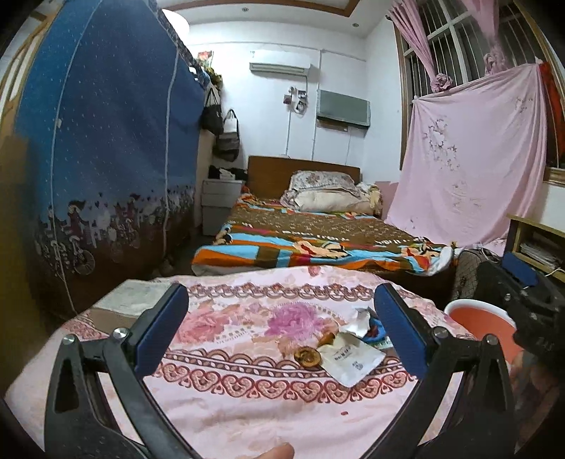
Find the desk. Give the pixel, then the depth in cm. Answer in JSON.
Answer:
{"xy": [247, 399], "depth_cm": 14.2}

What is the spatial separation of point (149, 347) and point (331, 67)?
3251 mm

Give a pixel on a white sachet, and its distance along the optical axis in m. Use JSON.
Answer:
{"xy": [351, 360], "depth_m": 0.188}

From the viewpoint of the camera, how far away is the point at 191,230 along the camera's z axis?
70.36 inches

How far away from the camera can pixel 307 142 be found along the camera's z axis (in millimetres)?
2557

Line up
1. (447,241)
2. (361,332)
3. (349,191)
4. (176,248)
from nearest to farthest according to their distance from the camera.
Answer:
(361,332), (447,241), (176,248), (349,191)

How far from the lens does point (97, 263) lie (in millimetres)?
574

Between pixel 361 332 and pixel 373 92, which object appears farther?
pixel 373 92

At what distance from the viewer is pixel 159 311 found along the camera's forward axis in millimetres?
75

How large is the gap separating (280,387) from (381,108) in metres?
2.765

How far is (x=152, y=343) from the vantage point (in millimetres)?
63

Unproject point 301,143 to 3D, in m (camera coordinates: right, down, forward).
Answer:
(0.276, -1.008, 2.559)

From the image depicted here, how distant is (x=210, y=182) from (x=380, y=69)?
2.488 metres

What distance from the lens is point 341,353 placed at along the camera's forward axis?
0.652 ft

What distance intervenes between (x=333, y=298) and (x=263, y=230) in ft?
2.647

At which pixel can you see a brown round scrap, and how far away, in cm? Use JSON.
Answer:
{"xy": [308, 357], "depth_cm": 19.5}

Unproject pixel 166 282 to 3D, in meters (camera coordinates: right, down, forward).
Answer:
(-0.182, 0.093, 0.312)

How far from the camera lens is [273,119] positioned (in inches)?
97.39

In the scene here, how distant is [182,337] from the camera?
0.216 m

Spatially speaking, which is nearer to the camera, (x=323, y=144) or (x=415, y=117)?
(x=415, y=117)
